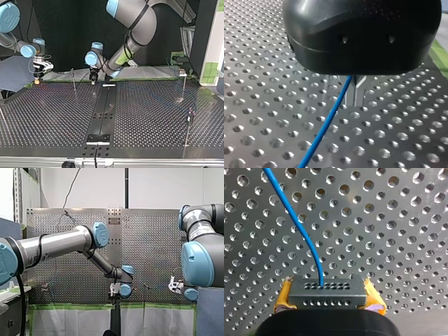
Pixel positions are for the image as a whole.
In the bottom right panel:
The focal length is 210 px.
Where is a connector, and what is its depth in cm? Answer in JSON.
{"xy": [327, 297], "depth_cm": 11.1}
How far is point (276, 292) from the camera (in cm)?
25.5
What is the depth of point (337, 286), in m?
0.119
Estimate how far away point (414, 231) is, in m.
0.203
